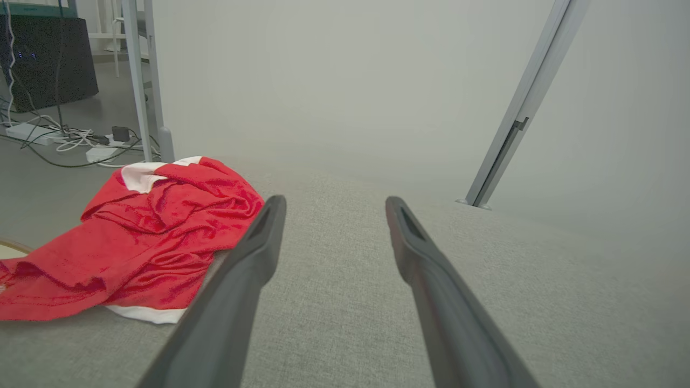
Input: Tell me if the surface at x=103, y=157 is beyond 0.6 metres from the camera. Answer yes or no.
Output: Yes.
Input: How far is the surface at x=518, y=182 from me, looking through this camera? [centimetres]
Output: 73 centimetres.
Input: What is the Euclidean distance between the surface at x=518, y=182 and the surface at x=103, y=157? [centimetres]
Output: 156 centimetres.
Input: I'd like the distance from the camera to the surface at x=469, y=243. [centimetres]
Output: 36 centimetres.
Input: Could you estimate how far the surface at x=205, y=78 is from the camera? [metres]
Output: 0.75 metres.
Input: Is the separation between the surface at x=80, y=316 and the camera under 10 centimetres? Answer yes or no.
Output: No.
